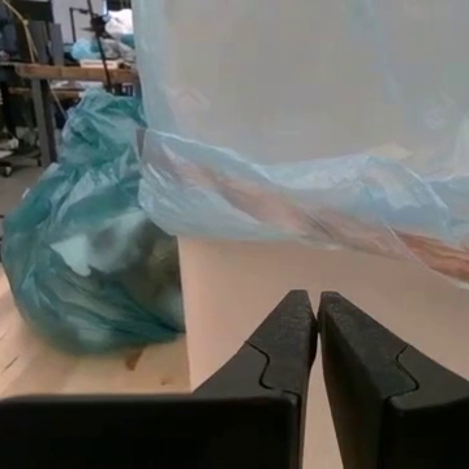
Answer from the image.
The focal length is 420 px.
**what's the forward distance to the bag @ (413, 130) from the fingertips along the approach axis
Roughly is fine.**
7 cm

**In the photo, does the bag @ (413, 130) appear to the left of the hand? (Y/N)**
N

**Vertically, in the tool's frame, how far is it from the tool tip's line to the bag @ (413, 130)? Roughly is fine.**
up by 4 cm

